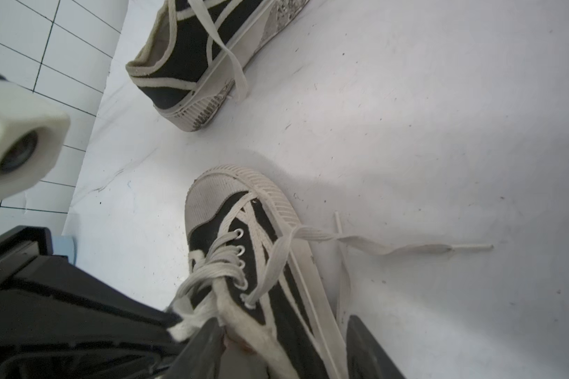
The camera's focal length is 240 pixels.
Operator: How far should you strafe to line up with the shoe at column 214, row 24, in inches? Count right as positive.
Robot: -2.3
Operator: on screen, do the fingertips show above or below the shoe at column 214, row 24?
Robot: below
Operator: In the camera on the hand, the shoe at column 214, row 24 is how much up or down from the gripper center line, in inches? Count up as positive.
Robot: +4.8
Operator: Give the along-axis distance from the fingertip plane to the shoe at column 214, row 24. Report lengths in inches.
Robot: 7.1
